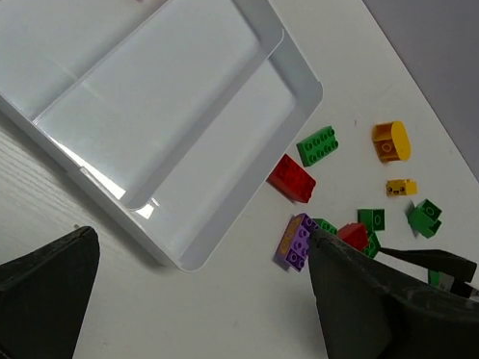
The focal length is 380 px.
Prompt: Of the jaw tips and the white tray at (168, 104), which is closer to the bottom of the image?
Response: The jaw tips

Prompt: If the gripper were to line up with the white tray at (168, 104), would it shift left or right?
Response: Left

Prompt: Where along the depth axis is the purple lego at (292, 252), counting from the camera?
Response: 43.3 cm

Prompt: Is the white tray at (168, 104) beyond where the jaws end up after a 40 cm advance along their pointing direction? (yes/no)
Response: No

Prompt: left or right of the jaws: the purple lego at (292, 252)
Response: Right

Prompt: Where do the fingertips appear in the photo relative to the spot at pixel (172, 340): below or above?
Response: Above

